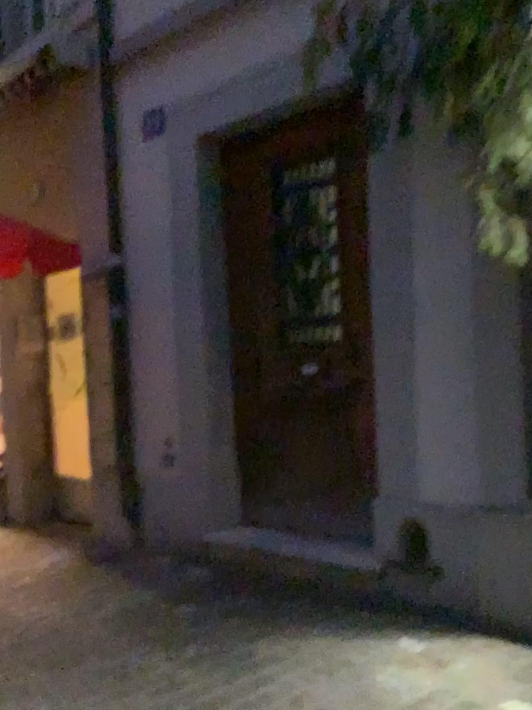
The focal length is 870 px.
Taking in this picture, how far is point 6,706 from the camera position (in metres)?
3.05

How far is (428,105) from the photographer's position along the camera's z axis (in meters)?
3.69

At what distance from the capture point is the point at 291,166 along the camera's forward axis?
4640 mm

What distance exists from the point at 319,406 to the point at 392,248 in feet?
3.39

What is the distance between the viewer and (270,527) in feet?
15.7

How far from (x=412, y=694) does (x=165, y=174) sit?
126 inches

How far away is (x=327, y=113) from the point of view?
4.47 m

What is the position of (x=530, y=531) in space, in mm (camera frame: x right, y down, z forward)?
(1031, 692, 3442)

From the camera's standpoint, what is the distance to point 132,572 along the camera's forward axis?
181 inches

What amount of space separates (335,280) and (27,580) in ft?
7.53

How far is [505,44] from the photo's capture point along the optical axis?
3198mm

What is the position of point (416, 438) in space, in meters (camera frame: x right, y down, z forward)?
(0.65, 0.36, 3.82)

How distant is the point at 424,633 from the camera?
3486 mm

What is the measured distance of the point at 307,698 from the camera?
2944 millimetres

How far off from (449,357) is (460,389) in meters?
0.15

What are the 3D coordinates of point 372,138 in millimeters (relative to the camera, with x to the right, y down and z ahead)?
(462, -948, 3868)
